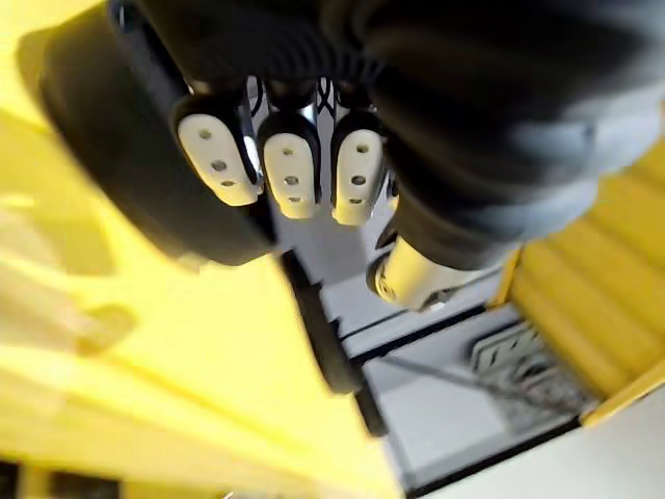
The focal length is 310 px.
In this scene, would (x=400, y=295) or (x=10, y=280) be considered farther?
(x=400, y=295)

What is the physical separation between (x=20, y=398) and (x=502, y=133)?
4.81 inches

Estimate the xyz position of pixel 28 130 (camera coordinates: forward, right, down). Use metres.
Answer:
(0.112, -0.113, -0.046)

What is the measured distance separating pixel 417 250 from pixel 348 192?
0.179ft

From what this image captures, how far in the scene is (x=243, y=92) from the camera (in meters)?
0.088

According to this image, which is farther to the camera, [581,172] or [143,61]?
[143,61]

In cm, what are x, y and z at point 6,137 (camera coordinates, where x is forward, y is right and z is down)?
(10.3, -11.2, -4.0)

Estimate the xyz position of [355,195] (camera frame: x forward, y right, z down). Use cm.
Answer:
(10.9, 0.5, -2.1)

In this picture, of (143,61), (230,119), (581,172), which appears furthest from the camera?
(143,61)

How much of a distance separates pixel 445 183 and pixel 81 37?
0.151 metres

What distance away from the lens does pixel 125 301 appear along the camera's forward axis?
0.361 feet

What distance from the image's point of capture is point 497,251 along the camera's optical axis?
4.27 inches

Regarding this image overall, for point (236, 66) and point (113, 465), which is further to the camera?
point (113, 465)

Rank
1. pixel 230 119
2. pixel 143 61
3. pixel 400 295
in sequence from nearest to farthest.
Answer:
pixel 230 119 < pixel 143 61 < pixel 400 295

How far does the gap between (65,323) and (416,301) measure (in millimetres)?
185

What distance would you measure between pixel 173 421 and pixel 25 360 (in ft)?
0.175

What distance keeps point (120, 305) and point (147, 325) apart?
0.012 meters

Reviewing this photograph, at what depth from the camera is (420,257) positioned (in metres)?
0.155

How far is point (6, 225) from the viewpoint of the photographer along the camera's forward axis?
0.087 metres

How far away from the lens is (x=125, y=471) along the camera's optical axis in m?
0.113

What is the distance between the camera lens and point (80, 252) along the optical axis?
104 millimetres

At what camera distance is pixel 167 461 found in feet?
0.399

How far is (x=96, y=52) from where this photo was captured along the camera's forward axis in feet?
0.395
